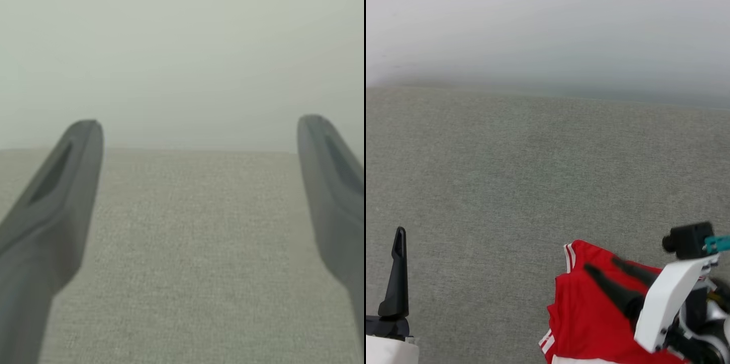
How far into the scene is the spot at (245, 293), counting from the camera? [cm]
34.5
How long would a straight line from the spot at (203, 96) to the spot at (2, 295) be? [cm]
65.2
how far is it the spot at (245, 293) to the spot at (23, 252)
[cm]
28.3
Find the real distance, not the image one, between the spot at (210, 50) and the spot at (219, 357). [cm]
46.2
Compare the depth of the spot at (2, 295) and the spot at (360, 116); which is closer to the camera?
spot at (2, 295)
